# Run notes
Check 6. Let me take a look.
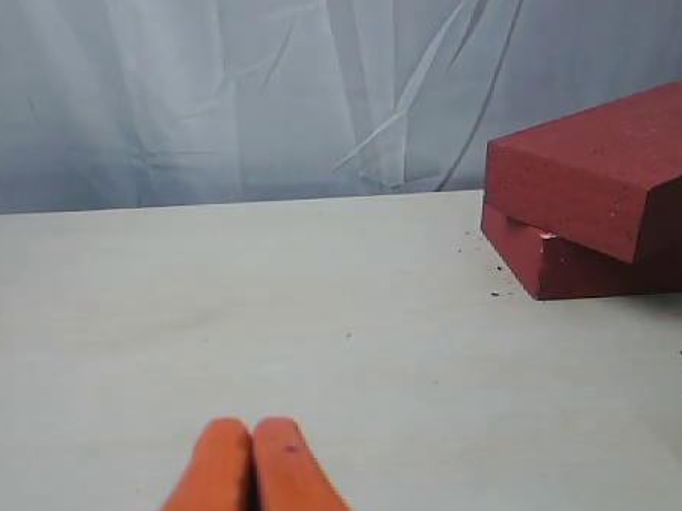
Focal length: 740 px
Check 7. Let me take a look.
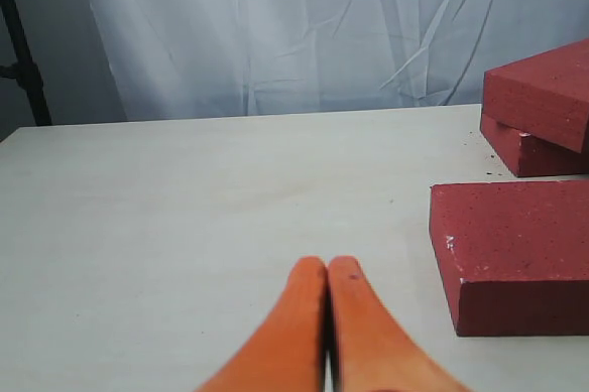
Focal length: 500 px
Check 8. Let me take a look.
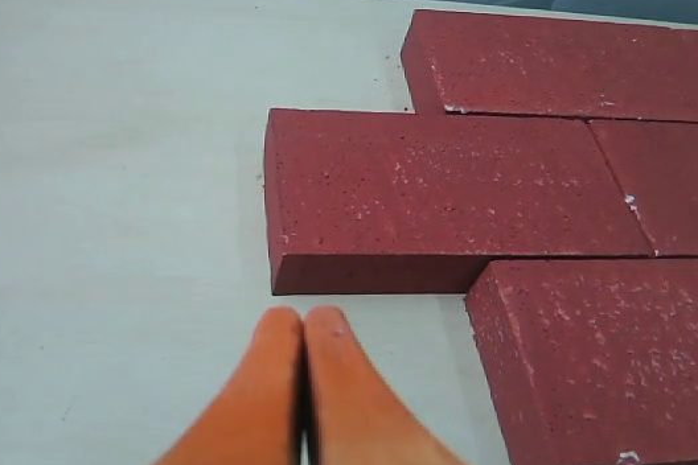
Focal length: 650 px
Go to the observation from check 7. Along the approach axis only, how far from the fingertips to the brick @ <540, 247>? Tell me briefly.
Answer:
About 7.9 in, forward only.
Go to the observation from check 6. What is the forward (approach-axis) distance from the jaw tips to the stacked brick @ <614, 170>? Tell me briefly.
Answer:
14.1 in from the fingertips.
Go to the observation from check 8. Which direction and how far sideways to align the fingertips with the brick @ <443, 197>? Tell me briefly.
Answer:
Approximately 3.6 in to the right.
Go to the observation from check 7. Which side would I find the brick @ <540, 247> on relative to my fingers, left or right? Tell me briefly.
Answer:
Easy: right.
